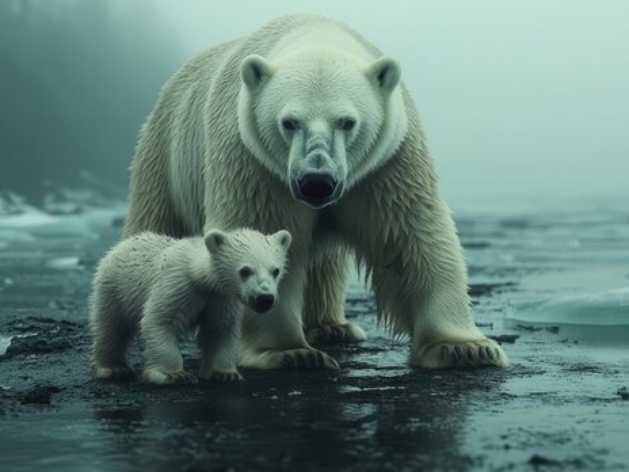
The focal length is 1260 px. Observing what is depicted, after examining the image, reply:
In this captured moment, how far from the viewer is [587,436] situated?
3.93m

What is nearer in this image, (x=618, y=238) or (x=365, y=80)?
(x=365, y=80)

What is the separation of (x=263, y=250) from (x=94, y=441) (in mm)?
1341

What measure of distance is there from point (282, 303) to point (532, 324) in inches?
101

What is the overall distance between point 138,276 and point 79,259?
1150cm

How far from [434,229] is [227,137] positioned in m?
1.10

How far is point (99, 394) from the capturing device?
491 centimetres

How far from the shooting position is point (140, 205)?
25.5 feet

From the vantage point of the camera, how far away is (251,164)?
5.95 metres

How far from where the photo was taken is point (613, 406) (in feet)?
14.9

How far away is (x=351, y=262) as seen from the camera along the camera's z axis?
793 centimetres

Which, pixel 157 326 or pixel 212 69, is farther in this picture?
pixel 212 69

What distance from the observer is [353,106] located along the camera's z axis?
5462 millimetres

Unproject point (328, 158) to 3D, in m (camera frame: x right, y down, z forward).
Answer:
(0.06, -0.32, 5.13)

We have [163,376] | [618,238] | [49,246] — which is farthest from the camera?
[618,238]

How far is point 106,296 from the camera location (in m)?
5.47

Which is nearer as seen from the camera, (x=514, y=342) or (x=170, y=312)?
(x=170, y=312)

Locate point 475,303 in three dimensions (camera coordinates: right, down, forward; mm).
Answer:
(1281, 535, 10102)

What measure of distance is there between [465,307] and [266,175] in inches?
44.4

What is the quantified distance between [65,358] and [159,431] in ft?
7.15

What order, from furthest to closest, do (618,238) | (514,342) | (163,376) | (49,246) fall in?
(618,238)
(49,246)
(514,342)
(163,376)

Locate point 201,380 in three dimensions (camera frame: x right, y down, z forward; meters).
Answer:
(-0.47, 0.60, 5.25)

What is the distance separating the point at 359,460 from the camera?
11.6 feet
